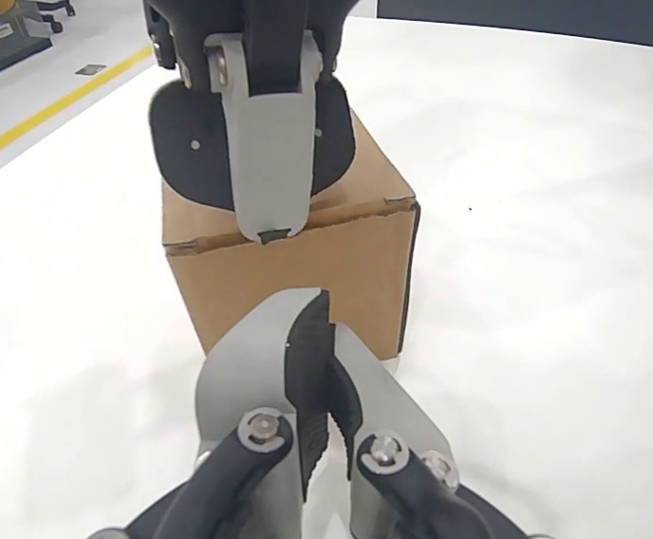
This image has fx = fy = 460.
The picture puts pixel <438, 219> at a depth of 283mm.
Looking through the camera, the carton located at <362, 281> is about 173mm away.
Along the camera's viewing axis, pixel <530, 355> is 204mm out.
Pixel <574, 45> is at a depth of 482mm.
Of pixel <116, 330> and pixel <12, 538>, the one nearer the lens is pixel <12, 538>.
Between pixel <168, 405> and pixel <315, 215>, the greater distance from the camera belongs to pixel <168, 405>.
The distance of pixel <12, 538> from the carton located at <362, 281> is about 165mm.
